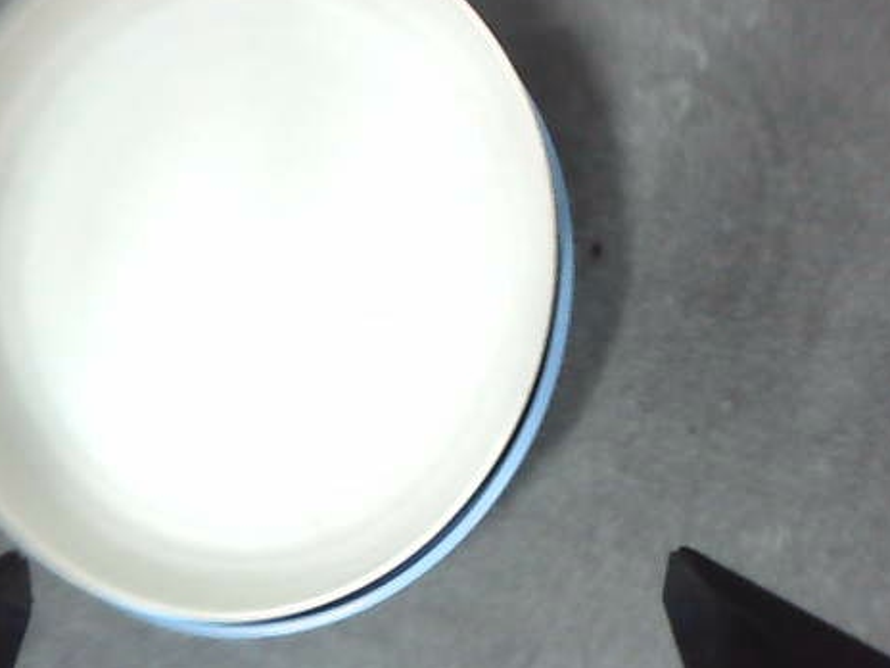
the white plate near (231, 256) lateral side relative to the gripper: left
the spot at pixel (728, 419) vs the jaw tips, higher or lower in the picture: higher
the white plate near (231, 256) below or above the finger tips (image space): above
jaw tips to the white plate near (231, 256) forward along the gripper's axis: 16.7 cm
